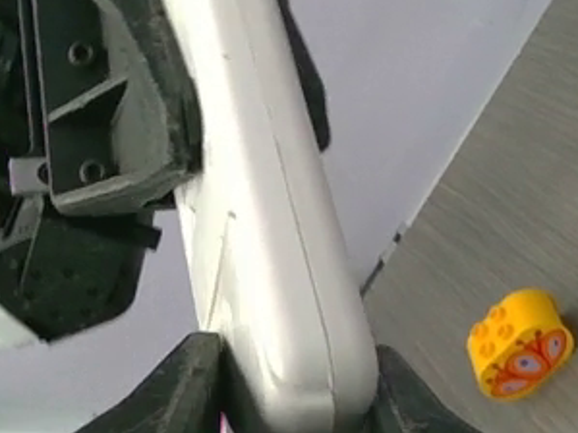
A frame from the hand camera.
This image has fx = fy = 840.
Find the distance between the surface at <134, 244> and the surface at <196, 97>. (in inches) Around 7.5 inches
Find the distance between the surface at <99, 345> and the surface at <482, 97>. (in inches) Around 16.8 inches
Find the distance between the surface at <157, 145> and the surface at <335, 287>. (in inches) Around 1.9 inches
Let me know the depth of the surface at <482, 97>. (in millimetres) Around 770 millimetres
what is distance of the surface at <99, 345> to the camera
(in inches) Around 31.4 inches
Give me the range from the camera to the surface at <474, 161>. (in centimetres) Around 66.8 centimetres
